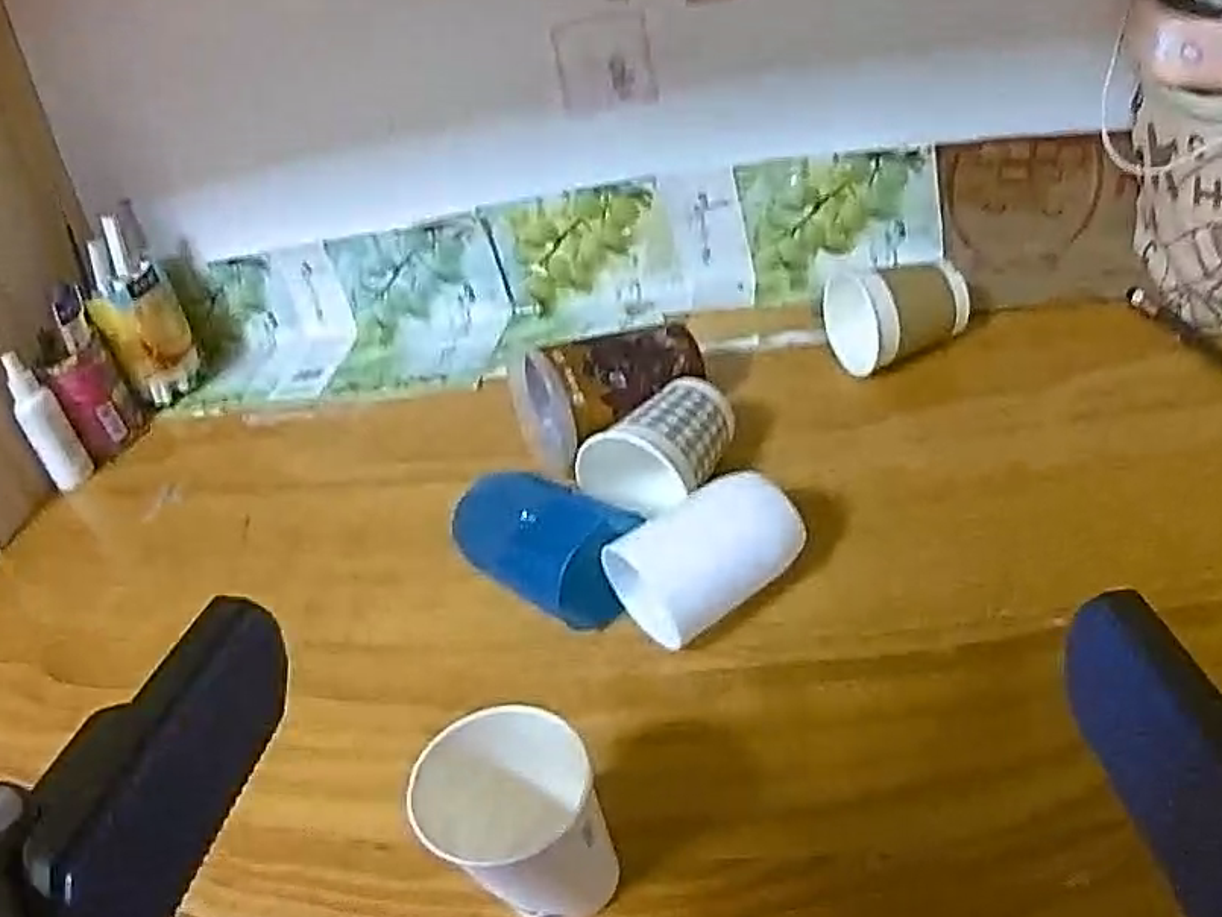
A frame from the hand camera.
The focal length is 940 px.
Question: If the blue cup @ (533,535) slid into the white cup @ (727,542), which way would the white cup @ (727,542) get knocked from the camera's view, left or right?
Answer: right

Question: Suppose the image were accidentally flipped horizontally. Would the white cup @ (727,542) then show up to the right or left of the blue cup @ (533,535)?
Answer: left

